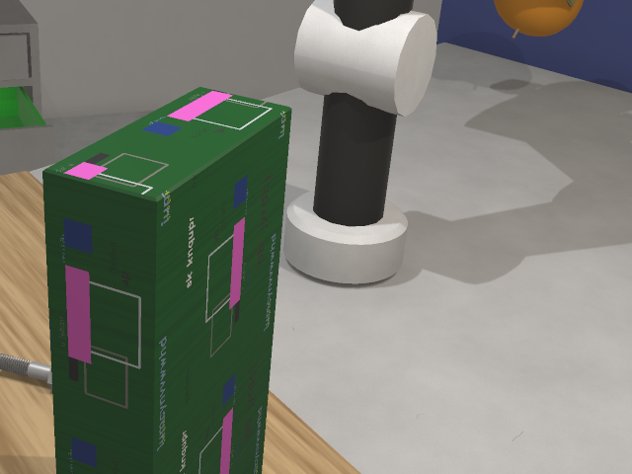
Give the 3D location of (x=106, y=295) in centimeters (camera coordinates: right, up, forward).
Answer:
(-6.1, -1.7, 27.2)

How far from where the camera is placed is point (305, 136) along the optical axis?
0.797 meters

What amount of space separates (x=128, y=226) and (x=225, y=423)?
11.4 cm

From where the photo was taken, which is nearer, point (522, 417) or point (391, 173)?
point (522, 417)

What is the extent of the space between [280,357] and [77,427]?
20.9 centimetres

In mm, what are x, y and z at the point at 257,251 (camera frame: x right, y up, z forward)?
(-21, -5, 332)

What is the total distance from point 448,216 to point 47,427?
347 mm

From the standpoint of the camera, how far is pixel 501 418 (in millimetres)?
471

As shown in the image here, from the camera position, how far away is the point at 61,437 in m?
0.304

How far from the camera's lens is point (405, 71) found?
520 mm

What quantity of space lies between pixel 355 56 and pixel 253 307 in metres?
0.220

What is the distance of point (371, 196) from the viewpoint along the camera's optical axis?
56.6 cm

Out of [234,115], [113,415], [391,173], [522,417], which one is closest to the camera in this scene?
[113,415]

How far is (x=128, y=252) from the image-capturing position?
10.33 inches

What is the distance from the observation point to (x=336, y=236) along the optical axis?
22.05 inches

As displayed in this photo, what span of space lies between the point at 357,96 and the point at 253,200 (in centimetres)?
23.1

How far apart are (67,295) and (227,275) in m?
0.056

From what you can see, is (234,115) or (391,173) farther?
(391,173)

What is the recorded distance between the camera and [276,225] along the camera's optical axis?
0.344 m

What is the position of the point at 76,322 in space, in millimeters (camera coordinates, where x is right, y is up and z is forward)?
(-72, -26, 281)

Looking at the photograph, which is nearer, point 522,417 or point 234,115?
point 234,115

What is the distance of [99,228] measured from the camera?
0.863 ft

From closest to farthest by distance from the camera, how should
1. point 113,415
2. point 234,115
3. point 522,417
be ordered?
point 113,415 < point 234,115 < point 522,417
